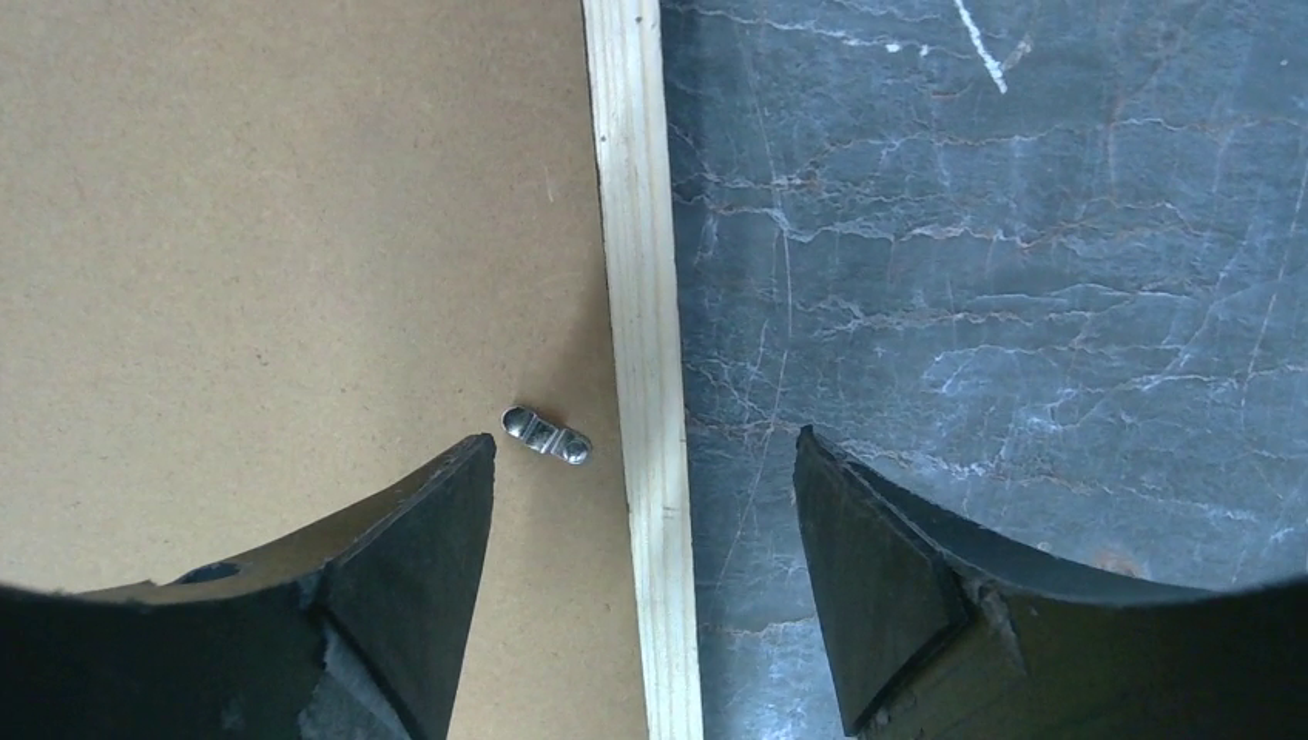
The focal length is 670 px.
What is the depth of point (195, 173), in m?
0.148
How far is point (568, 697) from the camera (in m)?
0.193
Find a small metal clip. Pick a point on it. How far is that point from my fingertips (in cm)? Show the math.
Where the fingertips would meet: pixel (643, 447), depth ≈ 15.0 cm
Small metal clip: pixel (556, 440), depth ≈ 16.2 cm
Ahead = object depth − fingertip depth = 16.2 − 15.0 = 1.2 cm
Right of the fingertips ≈ -2.1 cm
Down from the fingertips ≈ 0.0 cm
Total distance = √(ahead² + right² + down²) = √(1.2² + (-2.1)² + 0.0²) = 2.4 cm
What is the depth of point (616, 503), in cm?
17.1
